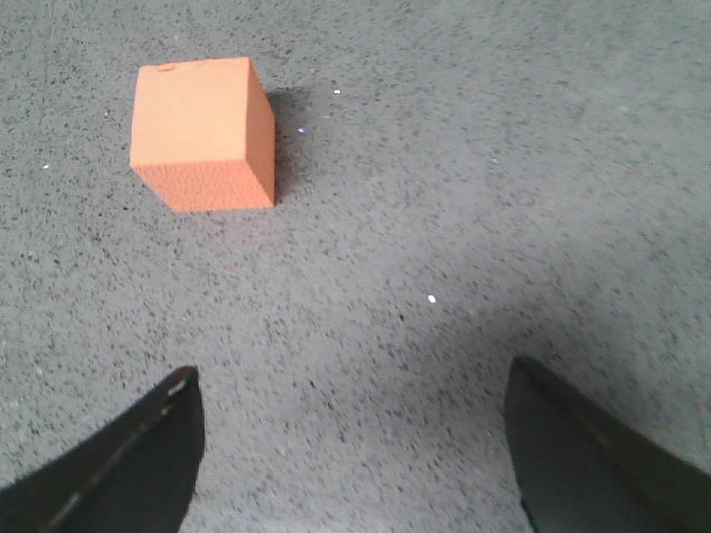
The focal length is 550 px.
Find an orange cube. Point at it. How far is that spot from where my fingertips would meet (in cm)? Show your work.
Where the fingertips would meet: at (366, 403), depth ~ 11.7 cm
Orange cube: at (203, 117), depth ~ 28.1 cm
Ahead = object depth - fingertip depth = 28.1 - 11.7 = 16.4 cm
Right of the fingertips ~ -7.9 cm
Down from the fingertips ~ -10.2 cm
Distance = sqrt(ahead**2 + right**2 + down**2) = sqrt(16.4**2 + (-7.9)**2 + (-10.2)**2) = 20.9 cm
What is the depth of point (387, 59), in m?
0.353
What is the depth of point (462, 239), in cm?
30.8
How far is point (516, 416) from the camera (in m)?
0.109
